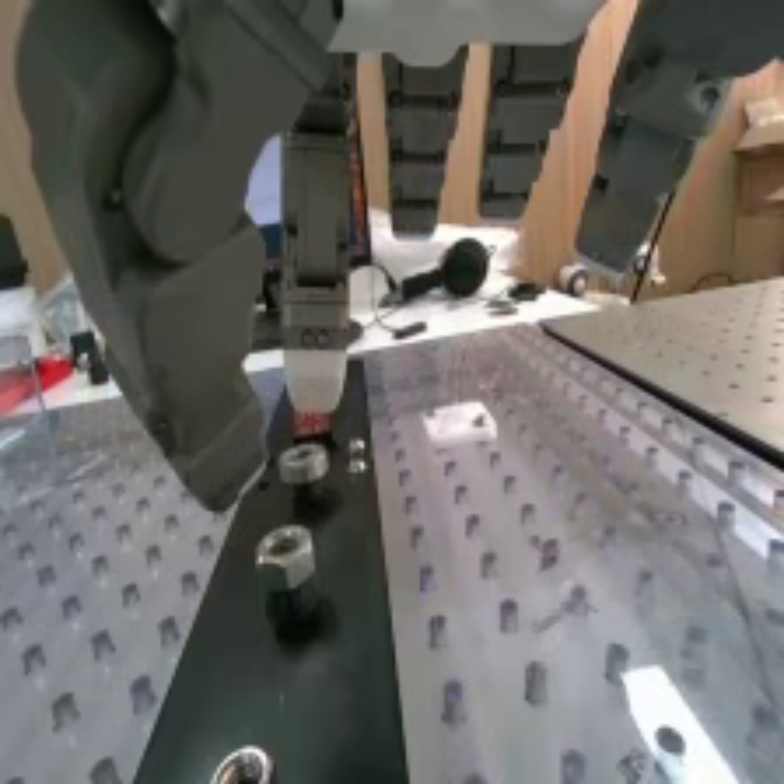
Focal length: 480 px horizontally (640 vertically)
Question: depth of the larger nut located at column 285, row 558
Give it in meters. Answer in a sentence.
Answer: Relative to the camera, the larger nut located at column 285, row 558 sits at a depth of 0.158 meters.

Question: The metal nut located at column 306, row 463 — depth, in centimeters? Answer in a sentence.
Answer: The metal nut located at column 306, row 463 appears at a camera distance of 22.4 centimeters.

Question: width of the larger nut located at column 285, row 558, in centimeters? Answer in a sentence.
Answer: The larger nut located at column 285, row 558 has a width of 1.8 centimeters.

